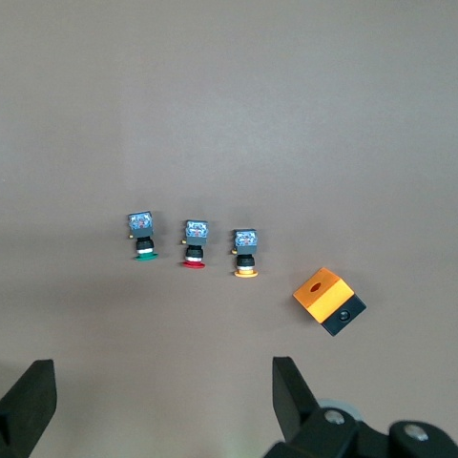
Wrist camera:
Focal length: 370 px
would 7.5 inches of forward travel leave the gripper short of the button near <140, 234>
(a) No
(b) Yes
(b) Yes

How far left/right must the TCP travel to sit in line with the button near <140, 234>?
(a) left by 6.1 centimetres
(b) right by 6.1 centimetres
(a) left by 6.1 centimetres

